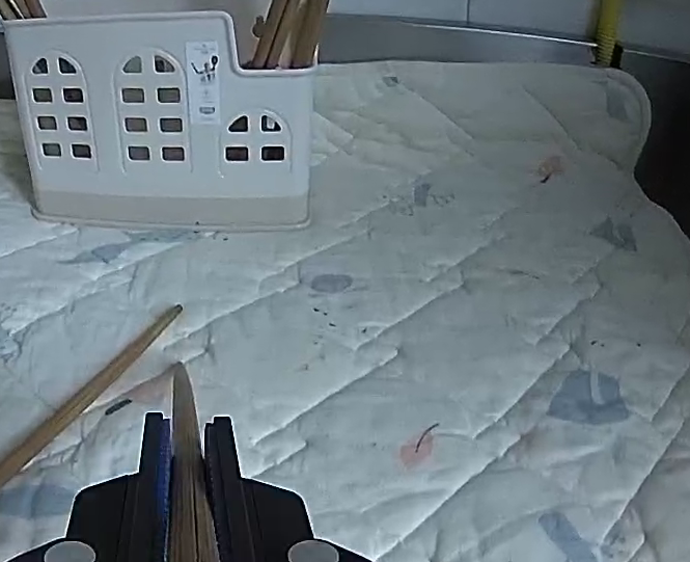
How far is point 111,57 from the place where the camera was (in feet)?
1.114

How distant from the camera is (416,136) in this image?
0.492 m

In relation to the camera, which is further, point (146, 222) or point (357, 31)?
point (357, 31)

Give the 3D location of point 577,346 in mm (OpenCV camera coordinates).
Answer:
(128, 34, 331)

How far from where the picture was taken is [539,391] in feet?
0.989

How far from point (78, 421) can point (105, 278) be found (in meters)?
0.115

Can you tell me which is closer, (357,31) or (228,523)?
(228,523)

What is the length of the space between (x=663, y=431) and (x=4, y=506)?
299 mm

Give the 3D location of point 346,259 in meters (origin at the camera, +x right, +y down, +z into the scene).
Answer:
(0.001, -0.013, 0.388)

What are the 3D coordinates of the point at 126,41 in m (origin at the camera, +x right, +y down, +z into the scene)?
(-0.121, -0.139, 0.334)

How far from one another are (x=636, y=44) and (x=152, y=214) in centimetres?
43.0

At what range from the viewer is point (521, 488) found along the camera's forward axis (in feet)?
0.829

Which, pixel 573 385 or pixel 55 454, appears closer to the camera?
pixel 55 454

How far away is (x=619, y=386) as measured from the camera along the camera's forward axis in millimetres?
306

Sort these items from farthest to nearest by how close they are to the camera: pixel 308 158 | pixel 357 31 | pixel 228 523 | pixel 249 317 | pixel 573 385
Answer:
pixel 357 31, pixel 308 158, pixel 249 317, pixel 573 385, pixel 228 523

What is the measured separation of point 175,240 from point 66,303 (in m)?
0.088

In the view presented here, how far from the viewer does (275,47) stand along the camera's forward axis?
1.122ft

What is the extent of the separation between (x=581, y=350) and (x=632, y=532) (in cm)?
11.5

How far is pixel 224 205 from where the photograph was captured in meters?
0.401

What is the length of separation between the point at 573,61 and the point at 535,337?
26.3 centimetres

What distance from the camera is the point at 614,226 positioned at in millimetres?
448

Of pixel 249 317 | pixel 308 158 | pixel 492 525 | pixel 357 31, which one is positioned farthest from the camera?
pixel 357 31

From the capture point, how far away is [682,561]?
0.222 meters
